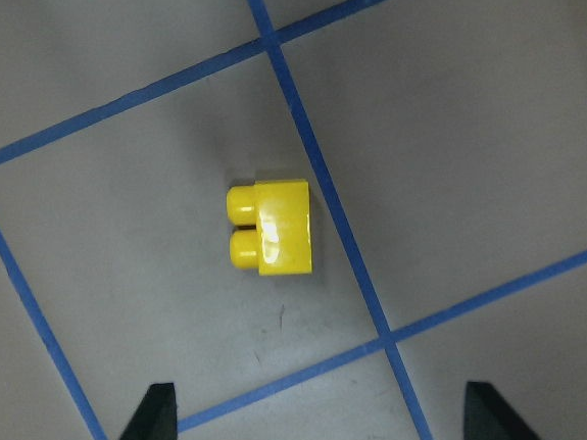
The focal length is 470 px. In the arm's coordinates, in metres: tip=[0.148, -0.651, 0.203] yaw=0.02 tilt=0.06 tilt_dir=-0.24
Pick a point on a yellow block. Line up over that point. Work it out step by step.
Yellow block: at (274, 207)
Where the gripper would land: (292, 273)
Offset right in the image ~ -0.011 m
Offset up in the image ~ 0.046 m
Image right, in the arm's axes = (cos(yaw), sin(yaw)) = (cos(0.02), sin(0.02)) = (1.000, 0.020)
Image up, in the arm's axes = (-sin(yaw), cos(yaw)) = (-0.020, 1.000)
Move = offset right * image right + offset up * image up = -0.011 * (1.000, 0.020) + 0.046 * (-0.020, 1.000) = (-0.012, 0.046) m
New position = tip + move = (0.148, -0.651) + (-0.012, 0.046) = (0.136, -0.605) m
Length of the move = sqrt((-0.012)**2 + 0.046**2) = 0.048 m
Already lined up (within 0.02 m)? 0.048 >= 0.02, so no
